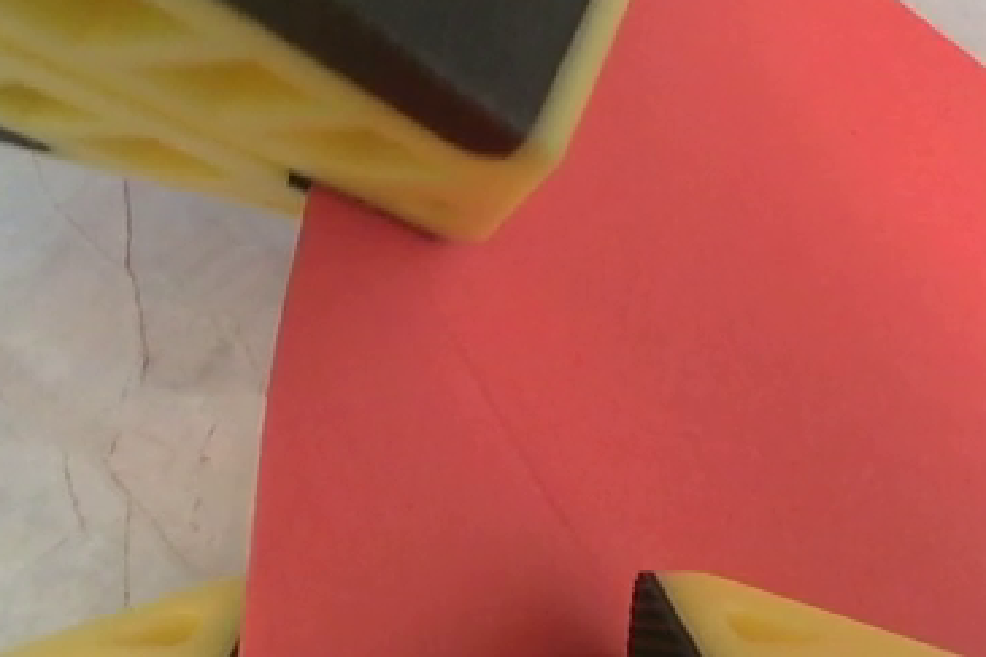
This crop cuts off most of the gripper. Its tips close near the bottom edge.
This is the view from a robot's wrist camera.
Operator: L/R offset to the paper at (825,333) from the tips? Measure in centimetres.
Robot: Maybe 4.7 cm to the right.
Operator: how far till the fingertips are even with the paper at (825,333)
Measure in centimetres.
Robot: 5.0 cm along the approach axis.
